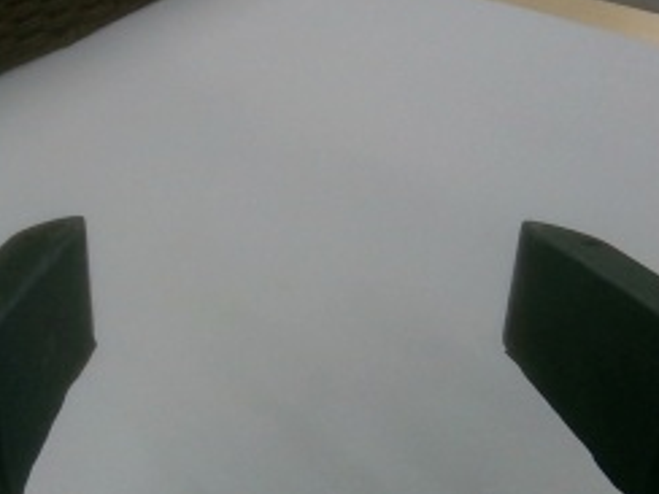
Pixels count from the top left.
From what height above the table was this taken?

191 millimetres

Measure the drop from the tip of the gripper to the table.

106 millimetres

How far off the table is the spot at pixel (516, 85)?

0 millimetres

